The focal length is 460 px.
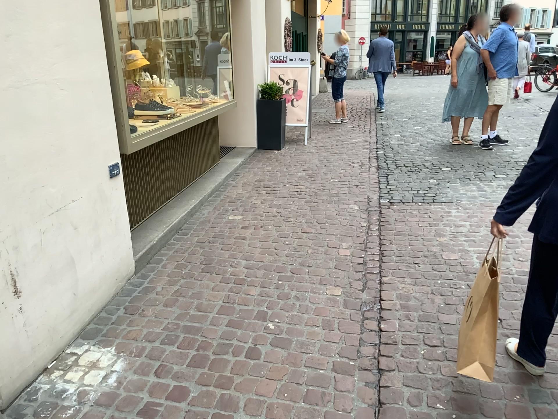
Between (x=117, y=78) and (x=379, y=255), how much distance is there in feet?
6.87

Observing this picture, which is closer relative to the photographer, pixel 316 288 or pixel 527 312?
pixel 527 312

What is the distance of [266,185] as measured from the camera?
487cm

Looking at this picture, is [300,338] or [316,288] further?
[316,288]

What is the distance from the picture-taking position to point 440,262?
10.4ft

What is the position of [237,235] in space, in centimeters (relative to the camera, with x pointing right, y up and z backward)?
(-29, -20, -365)

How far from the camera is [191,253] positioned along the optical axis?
11.0ft

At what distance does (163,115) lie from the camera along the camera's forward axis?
3.92 meters

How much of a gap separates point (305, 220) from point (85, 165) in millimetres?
1995

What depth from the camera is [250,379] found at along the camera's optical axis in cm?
211

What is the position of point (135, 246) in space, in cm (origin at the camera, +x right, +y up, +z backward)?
(-98, -26, -327)

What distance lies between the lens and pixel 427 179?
16.3 feet

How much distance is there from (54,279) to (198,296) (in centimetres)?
85

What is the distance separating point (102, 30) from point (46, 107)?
721mm

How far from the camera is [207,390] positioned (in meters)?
2.05

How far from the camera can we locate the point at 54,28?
215 centimetres

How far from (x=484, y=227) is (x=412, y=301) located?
1.37m

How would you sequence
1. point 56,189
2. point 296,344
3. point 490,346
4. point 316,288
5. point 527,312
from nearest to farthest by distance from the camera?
point 490,346, point 527,312, point 56,189, point 296,344, point 316,288

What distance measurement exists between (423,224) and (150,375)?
253 cm

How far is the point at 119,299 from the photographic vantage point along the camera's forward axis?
9.11 ft

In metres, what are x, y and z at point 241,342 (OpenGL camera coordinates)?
(-0.17, -0.68, -2.37)

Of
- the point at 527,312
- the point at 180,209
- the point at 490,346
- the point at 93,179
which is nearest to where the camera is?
the point at 490,346
